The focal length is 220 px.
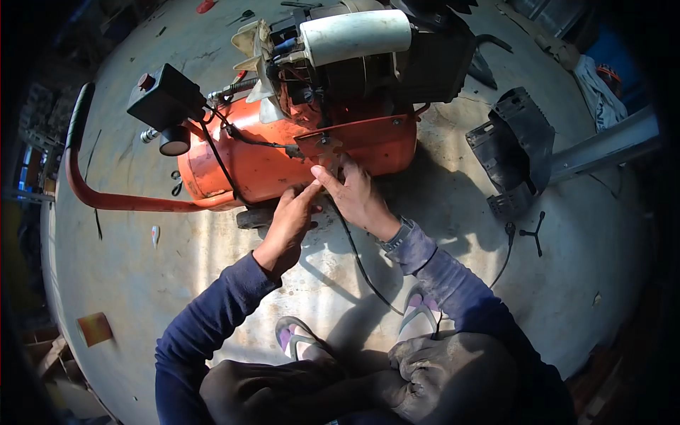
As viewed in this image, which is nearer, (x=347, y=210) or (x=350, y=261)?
(x=347, y=210)

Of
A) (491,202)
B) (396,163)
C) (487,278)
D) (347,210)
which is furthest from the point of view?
(487,278)

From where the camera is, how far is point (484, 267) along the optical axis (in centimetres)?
53.3

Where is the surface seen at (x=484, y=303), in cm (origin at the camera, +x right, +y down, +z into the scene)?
(22.0, 12.0, 25.6)

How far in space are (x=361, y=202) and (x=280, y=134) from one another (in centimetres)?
16.8

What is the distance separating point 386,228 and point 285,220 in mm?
132

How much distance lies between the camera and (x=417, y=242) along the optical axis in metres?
0.279

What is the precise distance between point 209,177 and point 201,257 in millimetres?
380

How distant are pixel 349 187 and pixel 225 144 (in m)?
0.224

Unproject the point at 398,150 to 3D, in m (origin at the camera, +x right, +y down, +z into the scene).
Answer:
(0.104, -0.124, 0.353)

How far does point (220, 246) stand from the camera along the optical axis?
592mm

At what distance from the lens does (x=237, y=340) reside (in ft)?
1.872

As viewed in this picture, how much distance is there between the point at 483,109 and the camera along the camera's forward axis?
0.561 m

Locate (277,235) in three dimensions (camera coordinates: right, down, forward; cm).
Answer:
(-6.9, 1.5, 24.6)

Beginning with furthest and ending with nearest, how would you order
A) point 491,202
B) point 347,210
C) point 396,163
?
1. point 491,202
2. point 396,163
3. point 347,210

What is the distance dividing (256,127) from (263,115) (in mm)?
101

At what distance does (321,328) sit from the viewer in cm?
55.3

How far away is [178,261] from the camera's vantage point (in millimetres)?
605

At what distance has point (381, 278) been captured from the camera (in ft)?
1.792

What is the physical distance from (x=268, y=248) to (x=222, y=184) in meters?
0.197

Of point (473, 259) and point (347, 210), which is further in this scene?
point (473, 259)

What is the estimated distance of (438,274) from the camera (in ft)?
0.918

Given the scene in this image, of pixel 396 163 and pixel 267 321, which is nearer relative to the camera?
pixel 396 163
